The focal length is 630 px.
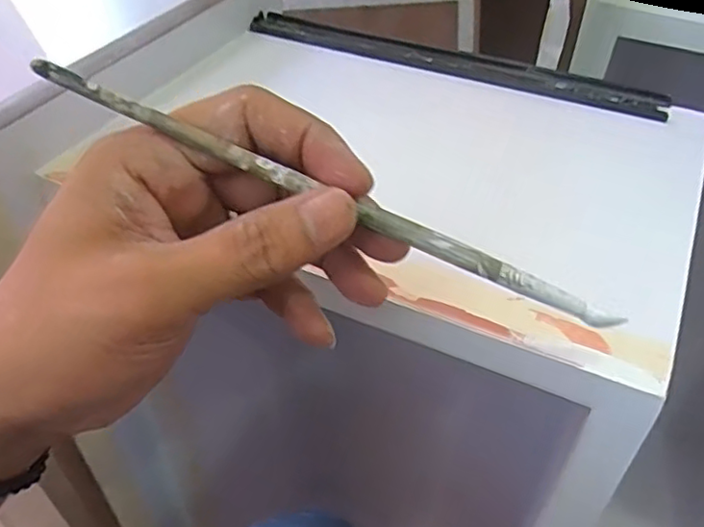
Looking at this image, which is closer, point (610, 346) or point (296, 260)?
point (296, 260)

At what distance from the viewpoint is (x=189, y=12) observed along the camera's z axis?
0.41 m

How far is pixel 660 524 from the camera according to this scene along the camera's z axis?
93.2 centimetres

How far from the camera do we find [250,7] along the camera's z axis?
0.45m

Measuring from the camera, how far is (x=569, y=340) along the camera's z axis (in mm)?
247

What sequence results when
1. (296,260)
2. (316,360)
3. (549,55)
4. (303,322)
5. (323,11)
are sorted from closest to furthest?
(296,260), (303,322), (549,55), (316,360), (323,11)

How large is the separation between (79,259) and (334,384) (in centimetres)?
54.1

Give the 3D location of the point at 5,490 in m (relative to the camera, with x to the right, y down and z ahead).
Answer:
(-0.127, 0.083, 0.232)

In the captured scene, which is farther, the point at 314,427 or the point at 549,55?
the point at 314,427

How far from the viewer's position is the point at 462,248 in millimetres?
212

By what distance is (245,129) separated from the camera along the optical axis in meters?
0.20

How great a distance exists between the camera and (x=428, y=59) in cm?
42.6

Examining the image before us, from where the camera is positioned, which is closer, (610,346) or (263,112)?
(263,112)

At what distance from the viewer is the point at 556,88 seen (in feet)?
1.27

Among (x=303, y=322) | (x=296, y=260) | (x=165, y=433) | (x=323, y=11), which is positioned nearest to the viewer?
(x=296, y=260)

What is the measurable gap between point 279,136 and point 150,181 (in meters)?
0.04

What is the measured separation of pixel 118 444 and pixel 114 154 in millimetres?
344

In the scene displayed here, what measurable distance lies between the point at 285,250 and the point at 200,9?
0.29 metres

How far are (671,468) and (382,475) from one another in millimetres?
471

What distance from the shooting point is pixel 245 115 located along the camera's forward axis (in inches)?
7.88

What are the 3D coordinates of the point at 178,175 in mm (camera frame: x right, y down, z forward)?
(-54, -28, 198)

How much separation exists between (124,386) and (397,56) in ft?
1.03

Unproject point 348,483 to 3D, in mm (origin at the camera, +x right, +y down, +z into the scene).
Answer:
(-4, 257, 740)
